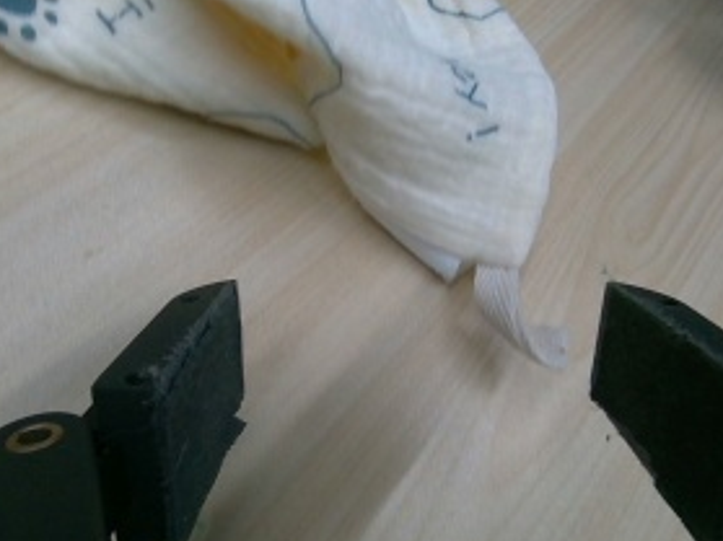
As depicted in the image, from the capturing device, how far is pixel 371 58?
0.12 metres

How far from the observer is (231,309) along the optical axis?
3.59 inches

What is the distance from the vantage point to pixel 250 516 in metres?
0.11

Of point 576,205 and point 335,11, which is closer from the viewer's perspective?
point 335,11

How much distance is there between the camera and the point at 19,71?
0.439ft

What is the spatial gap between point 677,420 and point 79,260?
4.59 inches

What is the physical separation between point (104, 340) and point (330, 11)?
0.08 m

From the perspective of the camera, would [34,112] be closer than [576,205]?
Yes

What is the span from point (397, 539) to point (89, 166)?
109 millimetres

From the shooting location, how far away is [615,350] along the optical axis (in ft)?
0.31

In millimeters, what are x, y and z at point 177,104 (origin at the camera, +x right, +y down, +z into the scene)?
(-44, -40, 137)

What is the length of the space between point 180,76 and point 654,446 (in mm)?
123

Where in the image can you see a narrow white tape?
(519, 319)

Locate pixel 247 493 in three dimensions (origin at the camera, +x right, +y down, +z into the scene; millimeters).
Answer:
(-23, 46, 115)

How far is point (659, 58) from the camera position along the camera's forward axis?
0.748 ft

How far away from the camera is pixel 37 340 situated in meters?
0.11

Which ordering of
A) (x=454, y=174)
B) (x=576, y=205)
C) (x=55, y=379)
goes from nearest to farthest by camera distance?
(x=55, y=379) → (x=454, y=174) → (x=576, y=205)

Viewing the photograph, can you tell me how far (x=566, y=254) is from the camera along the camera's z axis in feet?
0.56
